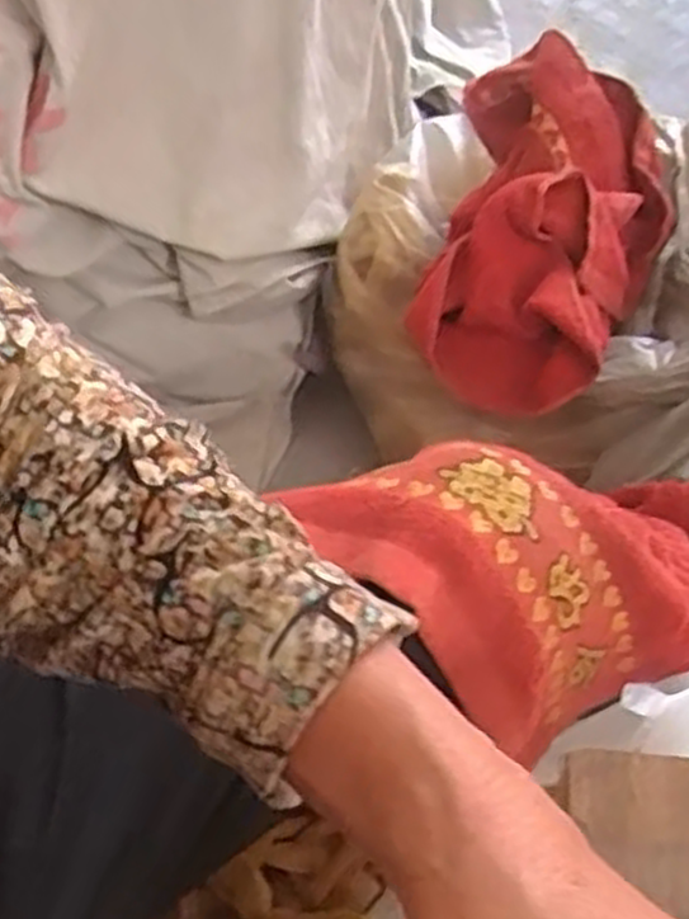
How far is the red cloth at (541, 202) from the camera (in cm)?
71.4
